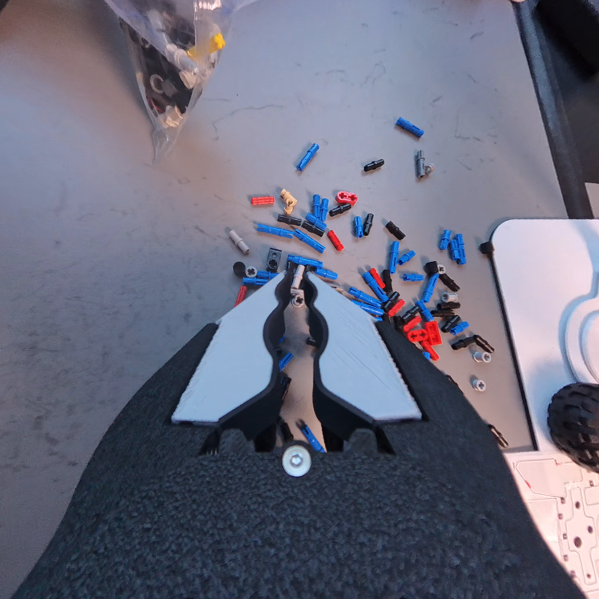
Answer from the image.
Looking at this photo, what's the depth of the point at (95, 331)?
Options: 928 millimeters | 493 millimeters | 262 millimeters | 139 millimeters
139 millimeters
distance from camera to the point at (213, 211)?
Options: 165 millimeters | 96 millimeters | 284 millimeters
165 millimeters
Depth estimate for the point at (422, 40), please.
Options: 427 millimeters | 233 millimeters | 127 millimeters
233 millimeters
